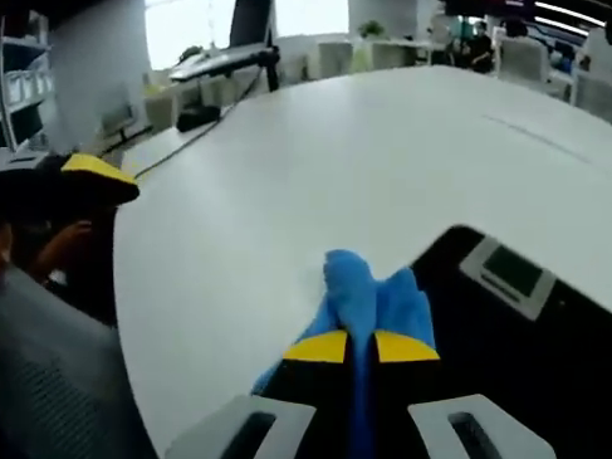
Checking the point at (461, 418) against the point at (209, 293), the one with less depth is the point at (461, 418).
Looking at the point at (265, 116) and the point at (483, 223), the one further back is the point at (265, 116).
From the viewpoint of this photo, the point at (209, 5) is 288.5cm away.
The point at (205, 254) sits 19.9cm from the camera.
